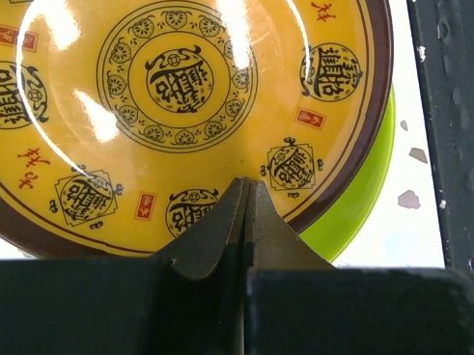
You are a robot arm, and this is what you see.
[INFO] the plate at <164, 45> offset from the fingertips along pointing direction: 2.7 cm.
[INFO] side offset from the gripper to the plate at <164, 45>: 2.8 cm to the left.
